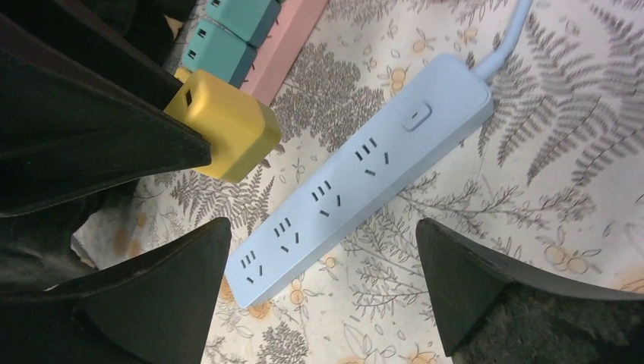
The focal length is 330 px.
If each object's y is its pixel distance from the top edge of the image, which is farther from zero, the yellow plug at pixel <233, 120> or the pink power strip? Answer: the yellow plug
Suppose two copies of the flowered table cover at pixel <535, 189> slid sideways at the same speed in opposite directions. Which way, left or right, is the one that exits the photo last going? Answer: left
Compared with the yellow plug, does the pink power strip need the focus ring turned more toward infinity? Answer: yes
